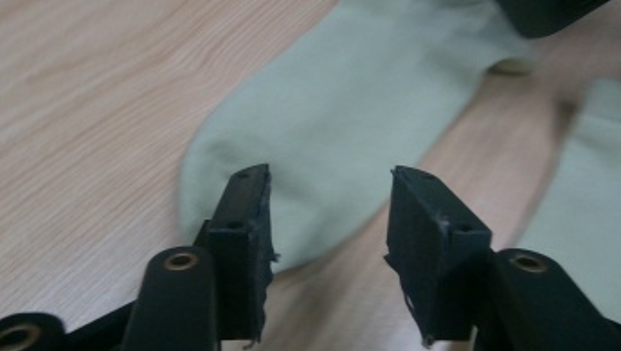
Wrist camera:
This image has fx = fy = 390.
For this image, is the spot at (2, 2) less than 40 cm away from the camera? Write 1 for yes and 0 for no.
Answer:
1
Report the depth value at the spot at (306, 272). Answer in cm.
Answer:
Somewhere near 13.2 cm.
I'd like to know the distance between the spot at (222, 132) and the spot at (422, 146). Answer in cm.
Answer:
Around 8.0 cm, point to point.
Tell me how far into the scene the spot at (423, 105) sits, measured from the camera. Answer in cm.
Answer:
17.1 cm.
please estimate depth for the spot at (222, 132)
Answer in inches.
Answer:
It's 5.9 in away.
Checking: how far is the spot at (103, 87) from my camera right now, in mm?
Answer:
About 160 mm from the camera.
